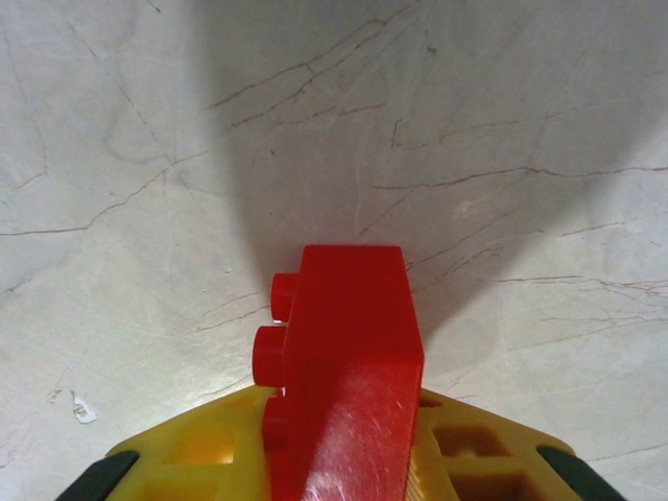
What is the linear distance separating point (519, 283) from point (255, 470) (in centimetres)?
6.3

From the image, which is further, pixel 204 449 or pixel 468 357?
pixel 468 357

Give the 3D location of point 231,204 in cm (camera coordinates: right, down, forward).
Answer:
(-1.9, -0.9, 7.8)

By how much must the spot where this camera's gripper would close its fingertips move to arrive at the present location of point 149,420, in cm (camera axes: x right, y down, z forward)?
(-4.9, 0.9, 1.4)

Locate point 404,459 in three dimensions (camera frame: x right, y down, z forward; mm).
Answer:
(12, 32, 62)

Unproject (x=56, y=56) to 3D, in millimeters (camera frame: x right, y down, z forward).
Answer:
(-44, -32, 66)

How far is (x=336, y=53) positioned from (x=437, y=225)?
0.119 ft

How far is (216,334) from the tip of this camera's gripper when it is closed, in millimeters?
32

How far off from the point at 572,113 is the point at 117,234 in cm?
8.7

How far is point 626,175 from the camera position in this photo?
0.075 meters

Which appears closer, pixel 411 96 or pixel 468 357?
pixel 411 96

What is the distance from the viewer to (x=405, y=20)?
0.063 metres

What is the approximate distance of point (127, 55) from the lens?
0.065 meters

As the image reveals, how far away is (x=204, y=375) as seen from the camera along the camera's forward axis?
99 millimetres

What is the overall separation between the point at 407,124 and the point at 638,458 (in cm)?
11.6

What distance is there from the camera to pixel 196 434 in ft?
0.227

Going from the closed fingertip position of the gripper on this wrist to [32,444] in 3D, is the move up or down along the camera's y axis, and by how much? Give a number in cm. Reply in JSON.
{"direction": "down", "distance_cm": 1.8}

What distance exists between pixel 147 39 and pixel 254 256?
0.042 metres

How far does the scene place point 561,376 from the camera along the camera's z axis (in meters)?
0.099

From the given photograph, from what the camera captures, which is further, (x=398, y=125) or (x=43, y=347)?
(x=43, y=347)

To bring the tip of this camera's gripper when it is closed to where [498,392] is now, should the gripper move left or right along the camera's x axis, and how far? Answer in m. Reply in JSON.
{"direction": "right", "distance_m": 0.041}

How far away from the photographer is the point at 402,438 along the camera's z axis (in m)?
0.062

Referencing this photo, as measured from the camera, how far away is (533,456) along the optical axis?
60mm

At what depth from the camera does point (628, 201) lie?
77mm
